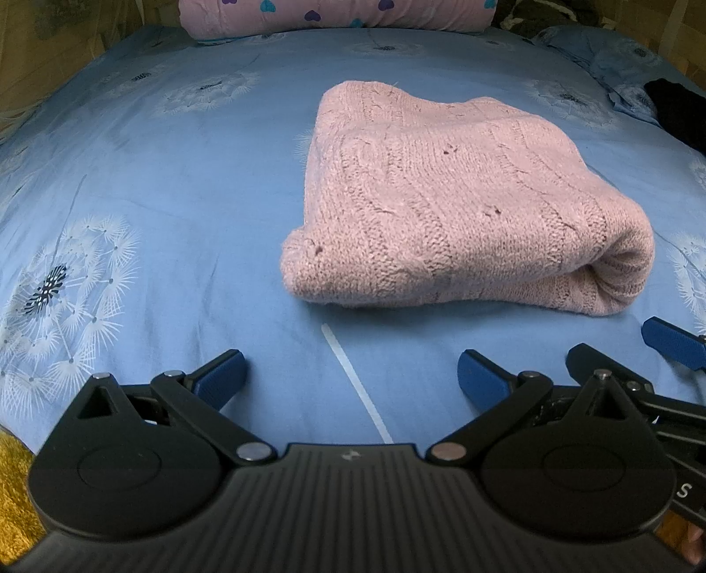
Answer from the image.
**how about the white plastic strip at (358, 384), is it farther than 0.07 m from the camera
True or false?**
true

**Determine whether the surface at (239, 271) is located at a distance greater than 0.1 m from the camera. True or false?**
true

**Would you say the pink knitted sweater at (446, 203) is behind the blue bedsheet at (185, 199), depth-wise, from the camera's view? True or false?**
false

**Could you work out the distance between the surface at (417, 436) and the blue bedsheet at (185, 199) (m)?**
0.238

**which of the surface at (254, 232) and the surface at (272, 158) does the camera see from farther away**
surface at (272, 158)

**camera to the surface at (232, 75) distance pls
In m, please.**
0.456

